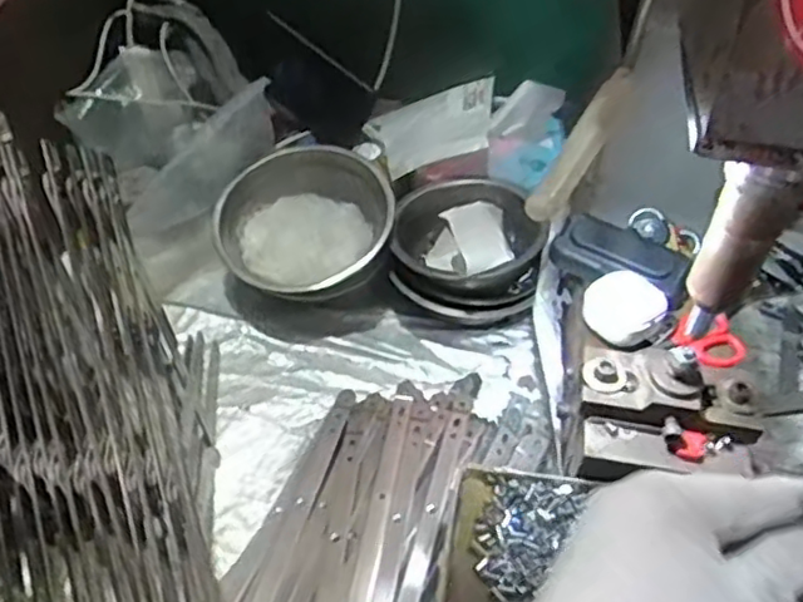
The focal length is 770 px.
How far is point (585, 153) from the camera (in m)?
0.414
